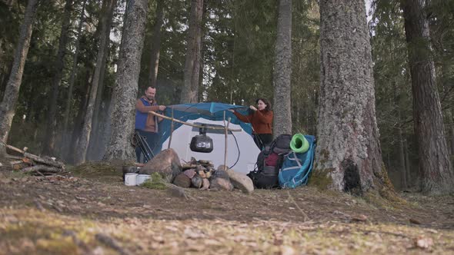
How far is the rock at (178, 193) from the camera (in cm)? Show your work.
Endpoints: (167, 189), (188, 194)
Actual size ≈ 25.2 cm
Apparent size = √((188 - 167)² + (194 - 189)²) = 22 px
Focal length ≈ 360 px
Distance from the camera = focal length · actual size / apparent size = 360 · 25.2 / 22 = 412.4 cm
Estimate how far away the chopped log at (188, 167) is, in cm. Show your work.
Endpoints: (182, 167), (196, 165)
Actual size ≈ 23.9 cm
Apparent size = √((196 - 182)² + (167 - 165)²) = 14 px
Distance from the camera = focal length · actual size / apparent size = 360 · 23.9 / 14 = 614.6 cm
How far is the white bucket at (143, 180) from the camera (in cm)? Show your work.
Endpoints: (136, 178), (150, 178)
Actual size ≈ 20.5 cm
Apparent size = 150 - 136 = 14 px
Distance from the camera = focal length · actual size / apparent size = 360 · 20.5 / 14 = 527.1 cm
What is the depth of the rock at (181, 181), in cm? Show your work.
Endpoints: (172, 181), (191, 181)
Actual size ≈ 27.8 cm
Apparent size = 191 - 172 = 19 px
Distance from the camera = focal length · actual size / apparent size = 360 · 27.8 / 19 = 526.7 cm
